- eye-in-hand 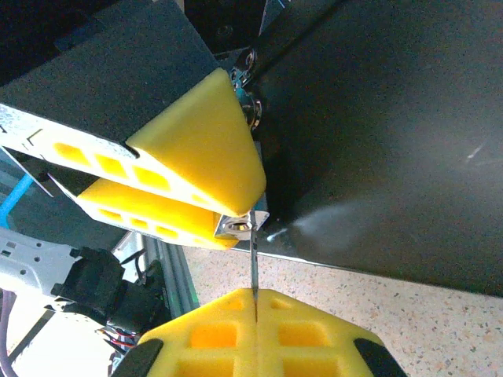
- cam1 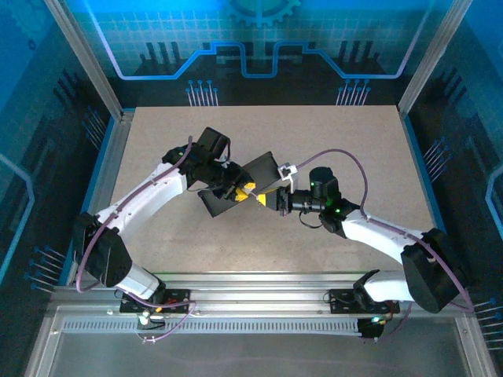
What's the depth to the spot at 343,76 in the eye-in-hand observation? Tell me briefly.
8.2 cm.
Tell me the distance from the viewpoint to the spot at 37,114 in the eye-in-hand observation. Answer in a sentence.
I'd say 6.8 cm.
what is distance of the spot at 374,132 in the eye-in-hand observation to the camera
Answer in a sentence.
I'd say 7.5 cm.
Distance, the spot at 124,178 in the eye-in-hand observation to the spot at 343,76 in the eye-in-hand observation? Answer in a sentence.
My estimate is 6.7 cm.
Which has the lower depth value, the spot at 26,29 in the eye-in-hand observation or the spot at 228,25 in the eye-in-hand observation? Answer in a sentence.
The spot at 26,29 in the eye-in-hand observation is the nearer one.
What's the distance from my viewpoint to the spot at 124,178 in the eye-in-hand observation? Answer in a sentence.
That's 8.7 cm.
